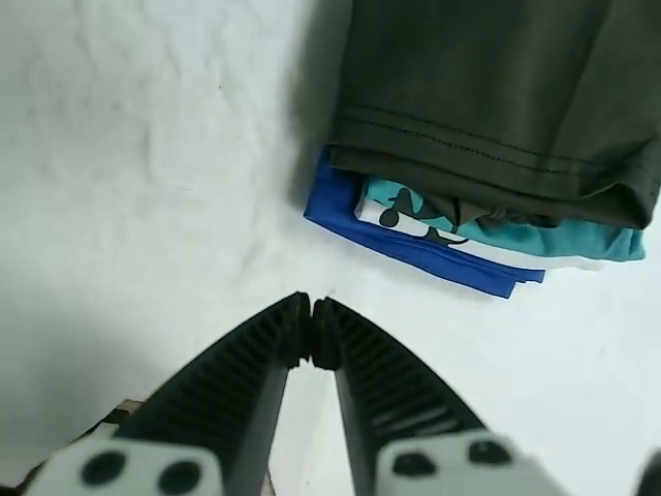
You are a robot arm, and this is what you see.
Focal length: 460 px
Question: From this vantage point, how far off is the blue shirt located at x=413, y=242? Reply in plain English.
Answer: Maybe 0.244 m.

Question: What's the camera's distance to the stitched hem located at x=465, y=150? Reply in plain English.
Answer: Close to 0.197 m.

Question: Camera-to-teal shirt located at x=578, y=240 range? Reply in plain English.
Answer: 0.223 m or so.

Question: what is distance between the stitched hem located at x=465, y=150 and the teal shirt located at x=578, y=240
Reply in plain English.
Answer: roughly 0.076 m

Question: How far away from the viewer does pixel x=242, y=364 sit? Reply in plain English.
Answer: 0.104 m.

Question: How far does the camera sit from pixel x=494, y=340? Reply in plain English.
Answer: Close to 0.286 m.

Question: How much distance separates the camera from pixel x=66, y=41? Reply in plain English.
Answer: That's 0.224 m.

Question: camera to pixel x=255, y=154 distance pls
Reply in plain English.
Answer: 0.246 m, roughly.

